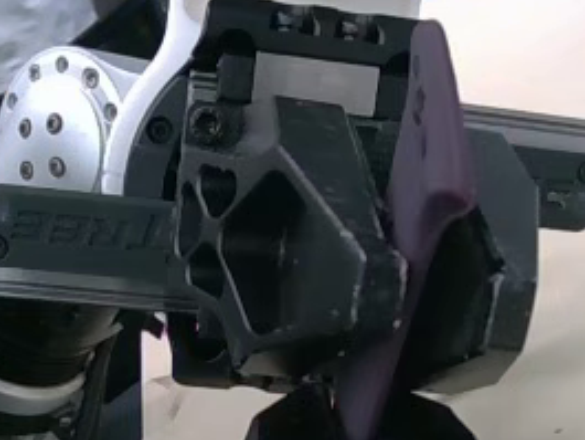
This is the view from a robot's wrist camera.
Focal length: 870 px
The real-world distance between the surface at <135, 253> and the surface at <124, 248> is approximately 0.2 centimeters.
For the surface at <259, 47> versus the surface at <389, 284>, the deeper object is the surface at <259, 47>.
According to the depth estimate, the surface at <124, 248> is 13.3 centimeters from the camera.
